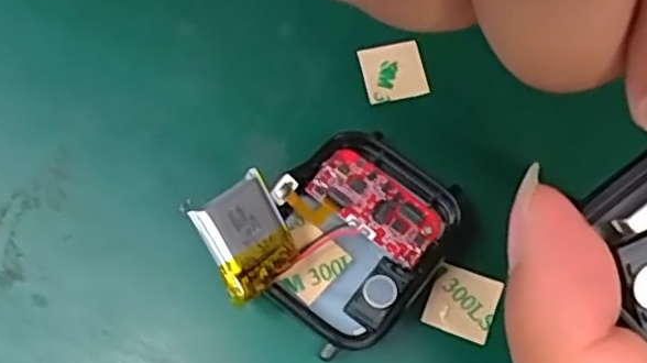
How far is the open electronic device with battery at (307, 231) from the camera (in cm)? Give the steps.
Edge pixels: (237, 302), (433, 177)
Actual size ≈ 5.0 cm
Size in pixels = √((433 − 237)² + (302 − 177)²) = 232 px
Focal length ≈ 710 px
Depth = focal length × actual size ÷ size in pixels = 710 × 5.0 ÷ 232 = 15.3 cm
